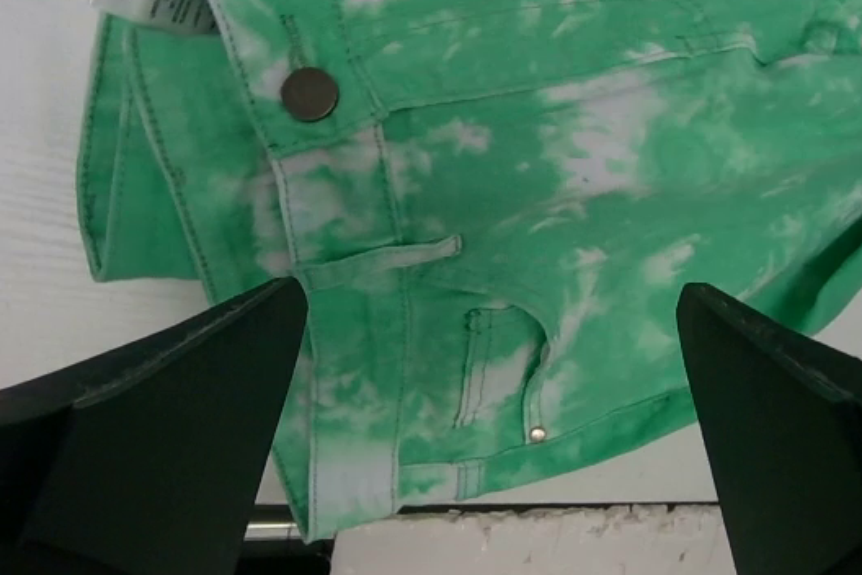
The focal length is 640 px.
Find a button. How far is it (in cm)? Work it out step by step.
Position in the image: (309, 89)
Edge pixels: (289, 74), (329, 113)
Size in pixels = sqrt((329 - 289)^2 + (113 - 74)^2) = 56 px
Real size ≈ 1.7 cm
Distance from the camera = focal length * real size / size in pixels = 640 * 1.7 / 56 = 19.4 cm
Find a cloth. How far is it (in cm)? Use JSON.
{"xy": [570, 133], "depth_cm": 22.8}
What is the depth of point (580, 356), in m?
0.30
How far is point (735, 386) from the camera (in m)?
0.11
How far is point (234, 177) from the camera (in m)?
0.22
